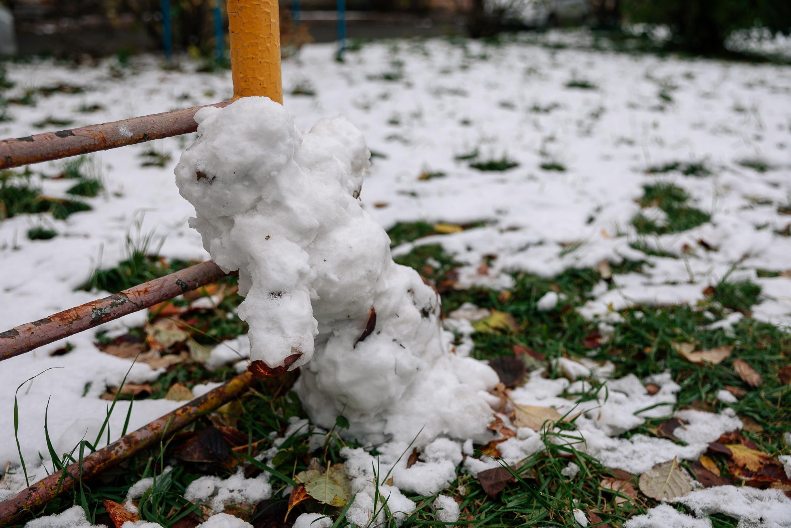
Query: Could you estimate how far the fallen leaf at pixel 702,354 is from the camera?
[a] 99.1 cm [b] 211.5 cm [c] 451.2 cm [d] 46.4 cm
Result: a
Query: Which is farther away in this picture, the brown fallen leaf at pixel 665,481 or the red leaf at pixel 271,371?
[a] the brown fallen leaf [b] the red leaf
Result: a
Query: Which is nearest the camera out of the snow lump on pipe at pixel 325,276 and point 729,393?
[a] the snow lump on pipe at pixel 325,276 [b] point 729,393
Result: a
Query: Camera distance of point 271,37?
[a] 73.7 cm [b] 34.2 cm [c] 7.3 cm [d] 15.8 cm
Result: a
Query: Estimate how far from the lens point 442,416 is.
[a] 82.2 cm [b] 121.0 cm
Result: a
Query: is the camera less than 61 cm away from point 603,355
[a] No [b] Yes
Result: a
